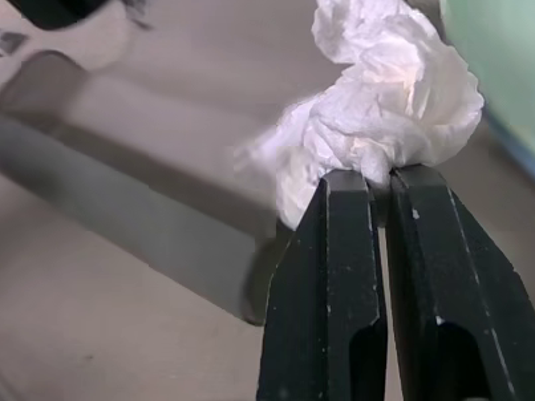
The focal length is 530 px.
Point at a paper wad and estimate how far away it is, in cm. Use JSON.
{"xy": [376, 108], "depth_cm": 10.2}
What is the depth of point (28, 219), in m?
0.20
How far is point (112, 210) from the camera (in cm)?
15.4
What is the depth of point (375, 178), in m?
0.09
